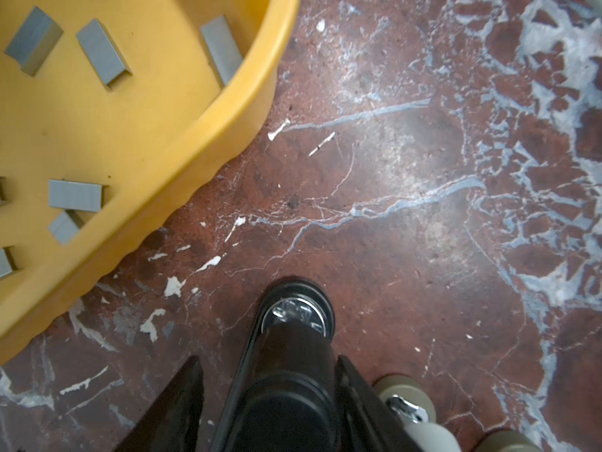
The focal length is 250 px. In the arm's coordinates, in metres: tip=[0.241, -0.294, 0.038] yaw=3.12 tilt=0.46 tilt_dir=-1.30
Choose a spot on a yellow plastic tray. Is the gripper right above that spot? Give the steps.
Yellow plastic tray: at (148, 137)
Going straight down, the gripper lands at: (266, 371)
Offset right in the image ≈ -0.061 m
Offset up in the image ≈ 0.090 m
Image right, in the arm's axes = (cos(yaw), sin(yaw)) = (cos(3.12), sin(3.12)) = (-1.000, 0.022)
Image up, in the arm's axes = (-sin(yaw), cos(yaw)) = (-0.022, -1.000)
Move = offset right × image right + offset up × image up = -0.061 × (-1.000, 0.022) + 0.090 × (-0.022, -1.000) = (0.059, -0.091) m
Goal = tip + move = (0.241, -0.294) + (0.059, -0.091) = (0.300, -0.385) m
Length of the move = √(0.059² + (-0.091)²) = 0.108 m
Lined up (within 0.02 m)? 0.108 ≥ 0.02, so no
